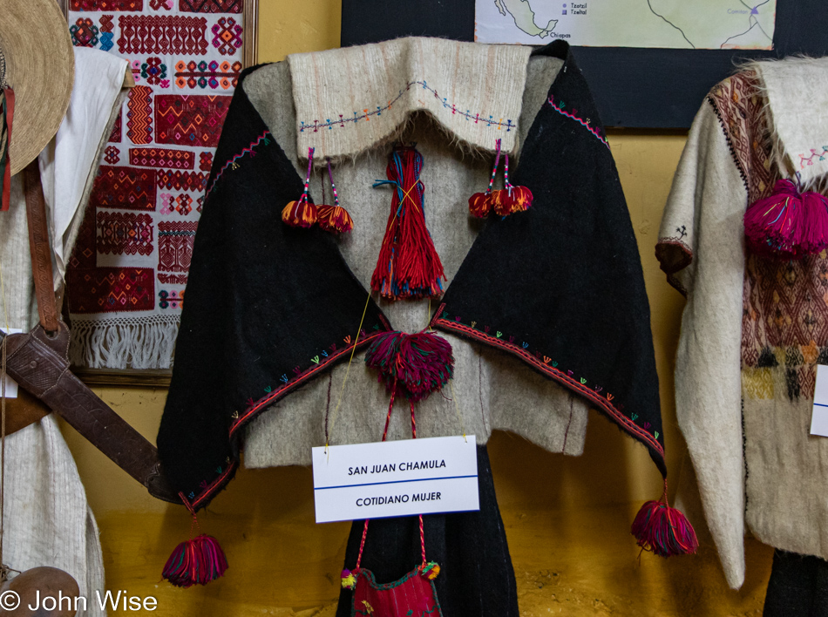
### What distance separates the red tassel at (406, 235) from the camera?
Its depth is about 1.38 m.

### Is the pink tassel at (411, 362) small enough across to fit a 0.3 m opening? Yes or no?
yes

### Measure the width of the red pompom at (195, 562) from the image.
The red pompom at (195, 562): about 0.12 m.

